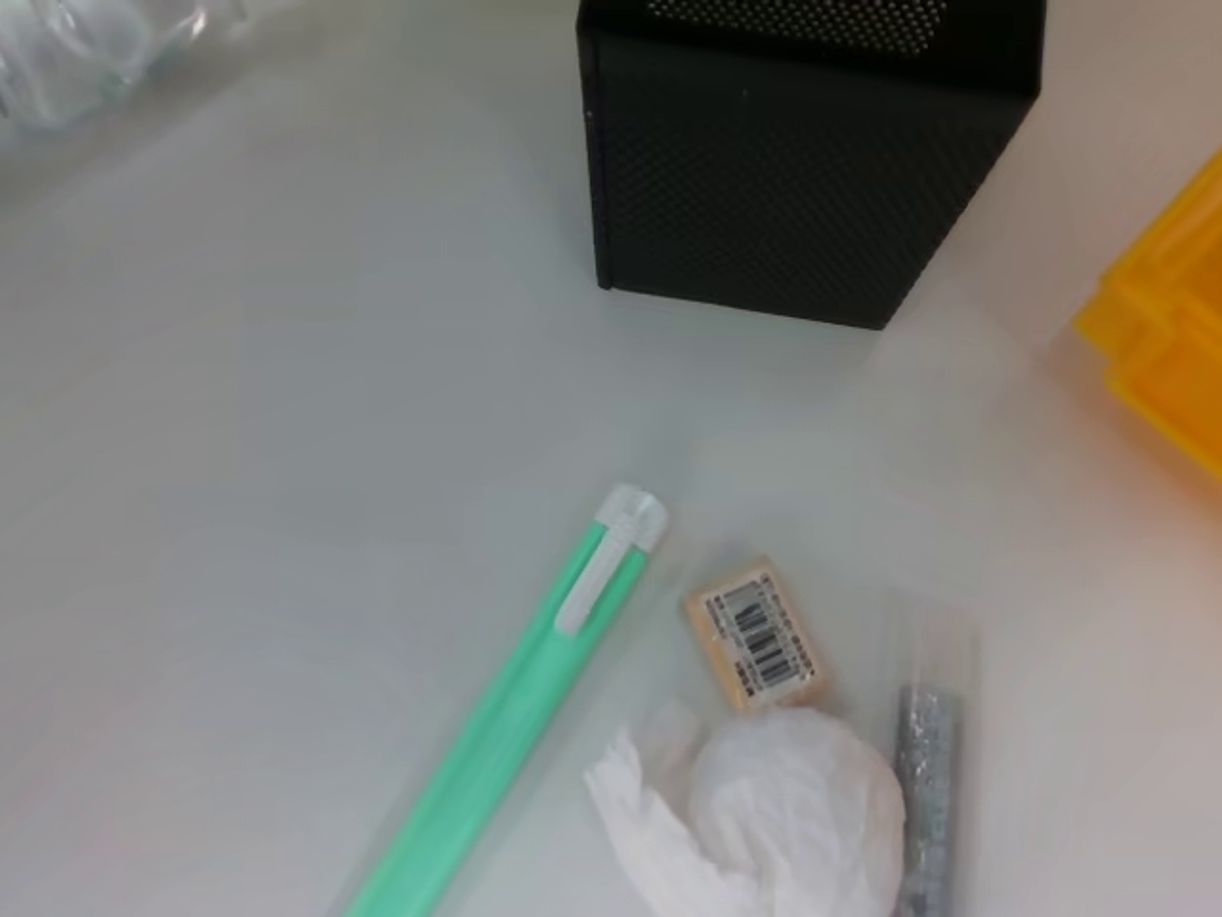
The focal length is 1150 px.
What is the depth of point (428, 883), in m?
0.246
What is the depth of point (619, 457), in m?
0.273
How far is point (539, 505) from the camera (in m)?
0.270
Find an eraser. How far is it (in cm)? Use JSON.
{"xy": [757, 637], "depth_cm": 25.3}
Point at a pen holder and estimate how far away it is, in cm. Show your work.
Position in the image: (802, 163)
Edge pixels: (589, 165), (993, 165)
Size in the image = 993 − 589 = 404 px
True size ≈ 7.3 cm
Distance = focal length × true size ÷ size in the image = 1150 × 7.3 ÷ 404 = 20.8 cm
